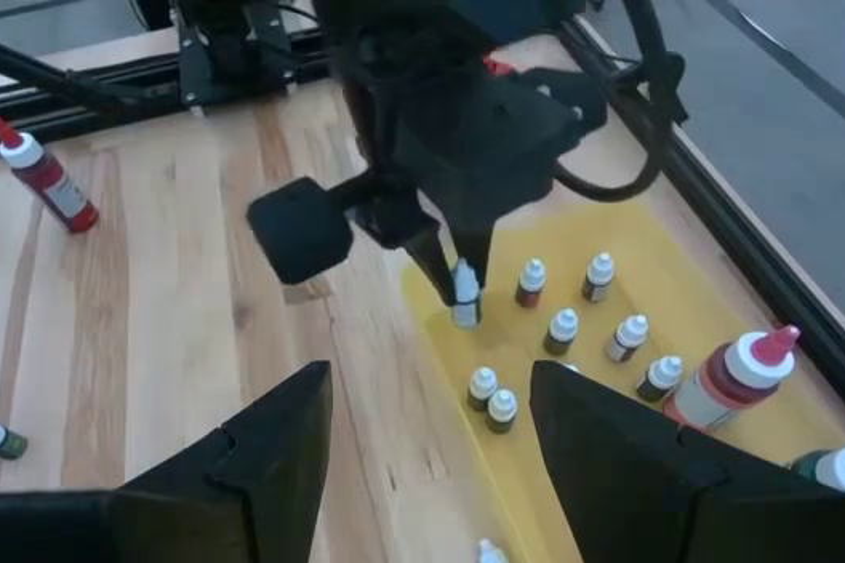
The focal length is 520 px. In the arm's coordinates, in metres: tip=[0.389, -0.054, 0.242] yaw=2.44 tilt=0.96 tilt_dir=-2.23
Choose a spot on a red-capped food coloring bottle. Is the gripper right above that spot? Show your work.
Red-capped food coloring bottle: at (37, 168)
Spot straight below the gripper: (424, 554)
Error right in the picture ≈ -0.308 m
Error up in the picture ≈ 0.276 m
Picture right, in the arm's axes = (cos(yaw), sin(yaw)) = (cos(2.44), sin(2.44)) = (-0.764, 0.645)
Picture up, in the arm's axes = (-sin(yaw), cos(yaw)) = (-0.645, -0.764)
Move = error right * picture right + error up * picture up = -0.308 * (-0.764, 0.645) + 0.276 * (-0.645, -0.764) = (0.057, -0.410) m
New position = tip + move = (0.389, -0.054) + (0.057, -0.410) = (0.446, -0.464) m
Distance to move = sqrt(0.057^2 + (-0.410)^2) = 0.414 m
Lined up (within 0.02 m)? 0.414 >= 0.02, so no
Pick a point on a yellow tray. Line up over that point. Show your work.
Yellow tray: at (660, 288)
Spot straight below the gripper: (424, 554)
Error right in the picture ≈ 0.192 m
Error up in the picture ≈ 0.185 m
Picture right, in the arm's axes = (cos(yaw), sin(yaw)) = (cos(2.44), sin(2.44)) = (-0.764, 0.645)
Picture up, in the arm's axes = (-sin(yaw), cos(yaw)) = (-0.645, -0.764)
Move = error right * picture right + error up * picture up = 0.192 * (-0.764, 0.645) + 0.185 * (-0.645, -0.764) = (-0.266, -0.017) m
New position = tip + move = (0.389, -0.054) + (-0.266, -0.017) = (0.123, -0.071) m
Distance to move = sqrt((-0.266)^2 + (-0.017)^2) = 0.267 m
Lined up before the move (within 0.02 m)? 0.267 >= 0.02, so no
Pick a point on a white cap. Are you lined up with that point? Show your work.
White cap: at (532, 279)
Spot straight below the gripper: (424, 554)
Error right in the picture ≈ 0.086 m
Error up in the picture ≈ 0.179 m
Picture right, in the arm's axes = (cos(yaw), sin(yaw)) = (cos(2.44), sin(2.44)) = (-0.764, 0.645)
Picture up, in the arm's axes = (-sin(yaw), cos(yaw)) = (-0.645, -0.764)
Move = error right * picture right + error up * picture up = 0.086 * (-0.764, 0.645) + 0.179 * (-0.645, -0.764) = (-0.181, -0.081) m
New position = tip + move = (0.389, -0.054) + (-0.181, -0.081) = (0.208, -0.135) m
Distance to move = sqrt((-0.181)^2 + (-0.081)^2) = 0.198 m
Lined up (within 0.02 m)? 0.198 >= 0.02, so no
